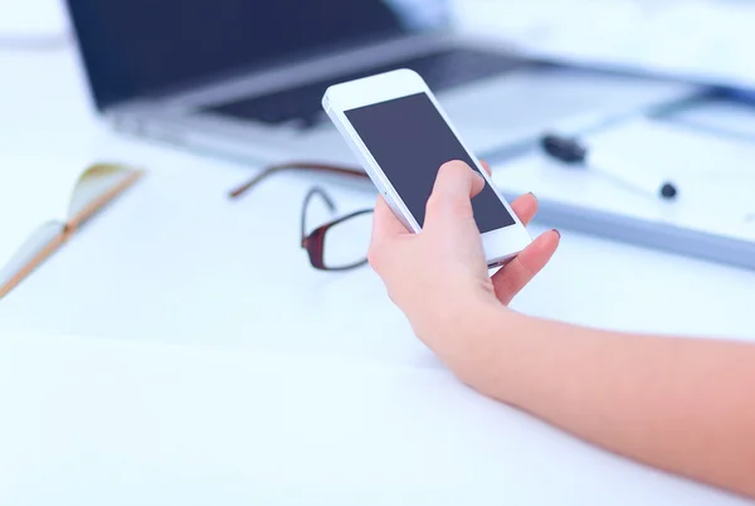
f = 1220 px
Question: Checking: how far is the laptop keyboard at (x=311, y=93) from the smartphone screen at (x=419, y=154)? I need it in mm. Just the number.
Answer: 340

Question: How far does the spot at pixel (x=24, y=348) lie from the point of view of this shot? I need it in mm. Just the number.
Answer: 680

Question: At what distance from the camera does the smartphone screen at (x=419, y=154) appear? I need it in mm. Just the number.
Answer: 703

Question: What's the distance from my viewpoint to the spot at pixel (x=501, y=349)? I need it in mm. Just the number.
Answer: 608

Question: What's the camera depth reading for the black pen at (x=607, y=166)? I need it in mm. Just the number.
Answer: 825

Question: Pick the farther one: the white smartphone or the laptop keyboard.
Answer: laptop keyboard

